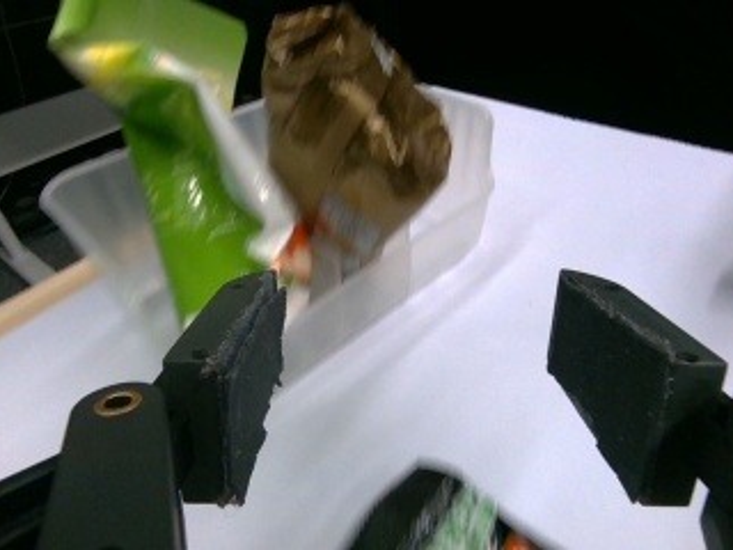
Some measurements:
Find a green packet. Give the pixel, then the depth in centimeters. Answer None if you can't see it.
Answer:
(168,147), 24.4 centimeters
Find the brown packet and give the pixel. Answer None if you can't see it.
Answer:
(351,127)
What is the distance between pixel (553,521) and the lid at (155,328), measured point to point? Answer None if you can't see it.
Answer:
None
